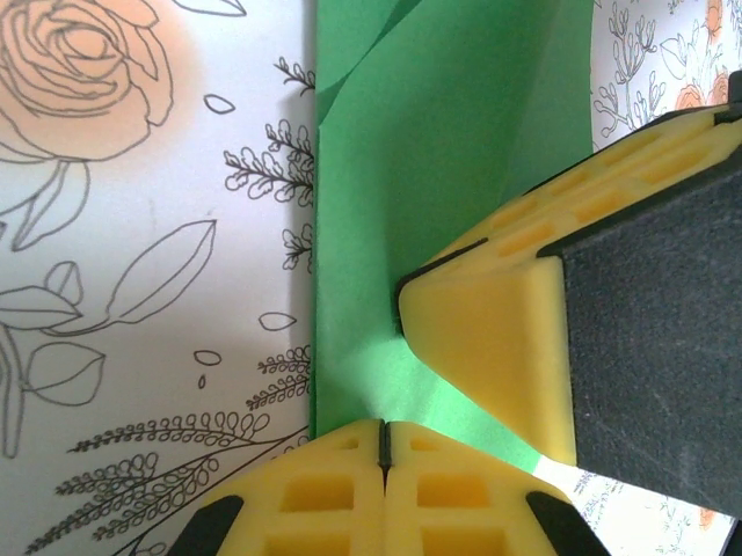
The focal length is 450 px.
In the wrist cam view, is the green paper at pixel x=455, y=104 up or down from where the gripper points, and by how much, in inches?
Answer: 2.5 inches up
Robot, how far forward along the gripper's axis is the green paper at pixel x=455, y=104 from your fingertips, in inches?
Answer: 1.5 inches
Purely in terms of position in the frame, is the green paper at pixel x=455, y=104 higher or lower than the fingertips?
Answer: higher
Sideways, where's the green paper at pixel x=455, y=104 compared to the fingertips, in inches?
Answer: 0.6 inches right
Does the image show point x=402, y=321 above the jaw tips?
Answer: yes
